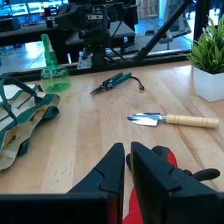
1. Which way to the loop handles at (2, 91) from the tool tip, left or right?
Should be left.
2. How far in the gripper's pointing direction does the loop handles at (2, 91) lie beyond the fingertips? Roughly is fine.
The loop handles at (2, 91) is 26 cm ahead.
